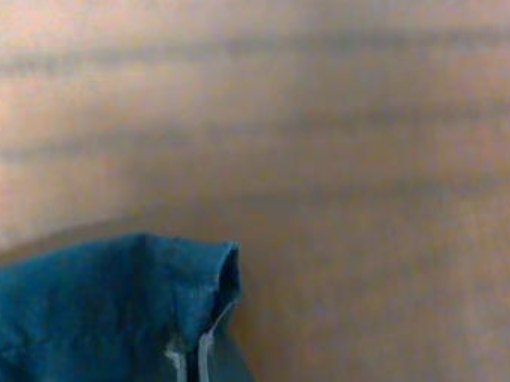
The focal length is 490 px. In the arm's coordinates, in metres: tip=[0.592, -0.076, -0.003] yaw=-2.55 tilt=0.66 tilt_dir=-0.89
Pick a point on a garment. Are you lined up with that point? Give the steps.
Garment: pixel (68, 355)
Spot straight below the gripper: (191, 355)
Offset right in the image ~ -0.026 m
Offset up in the image ~ -0.001 m
Image right, in the arm's axes = (cos(yaw), sin(yaw)) = (cos(-2.55), sin(-2.55)) = (-0.830, -0.558)
Image up, in the arm's axes = (-sin(yaw), cos(yaw)) = (0.558, -0.830)
Move = offset right * image right + offset up * image up = -0.026 * (-0.830, -0.558) + (-0.001) * (0.558, -0.830) = (0.021, 0.015) m
Goal = tip + move = (0.592, -0.076) + (0.021, 0.015) = (0.613, -0.061) m
Distance to move = sqrt(0.021**2 + 0.015**2) = 0.026 m
Lined up (within 0.02 m)? 0.026 >= 0.02, so no
